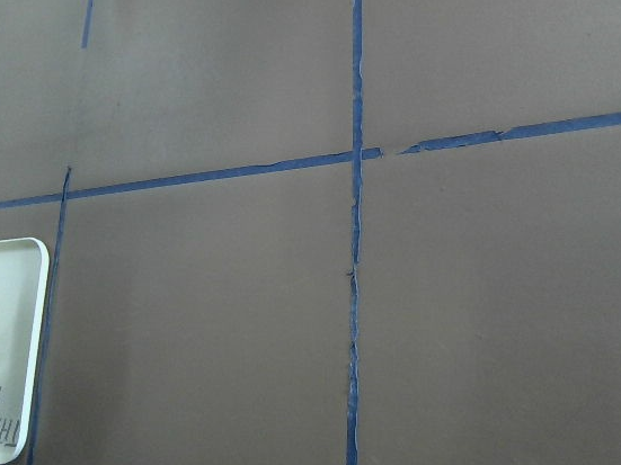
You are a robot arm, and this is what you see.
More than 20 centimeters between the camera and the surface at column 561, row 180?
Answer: yes
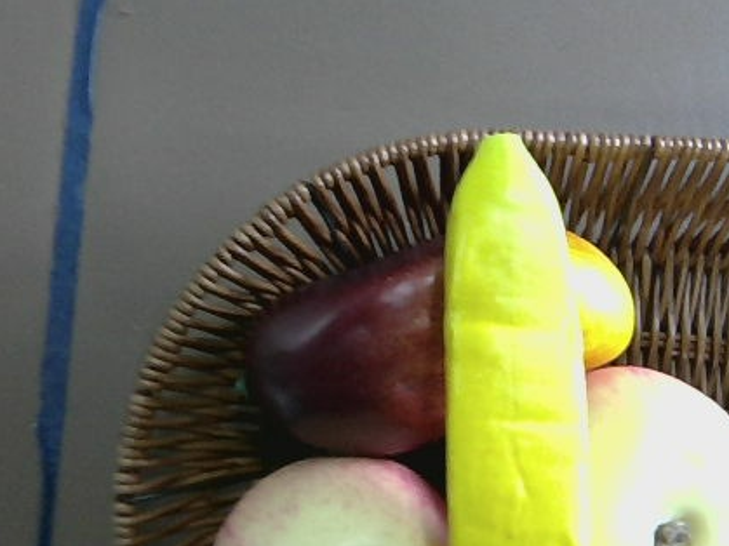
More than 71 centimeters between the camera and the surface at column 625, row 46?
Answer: no
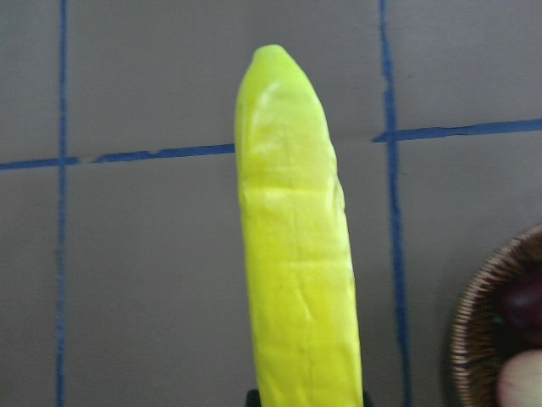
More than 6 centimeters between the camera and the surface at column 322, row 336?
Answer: yes
